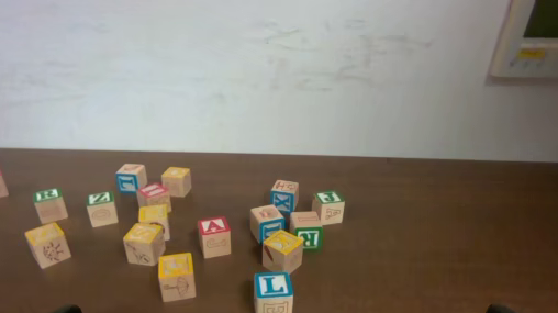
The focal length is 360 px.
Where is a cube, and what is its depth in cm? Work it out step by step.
Position in the image: (271, 283)
Edge pixels: (255, 297), (292, 297)
Size in the image = 292 - 255 = 37 px
True size ~ 3.1 cm
Distance from the camera = focal length * true size / size in the image = 360 * 3.1 / 37 = 30.2 cm
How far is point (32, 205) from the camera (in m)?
0.467
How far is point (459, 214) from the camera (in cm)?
46.4
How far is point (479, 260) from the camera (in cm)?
38.3
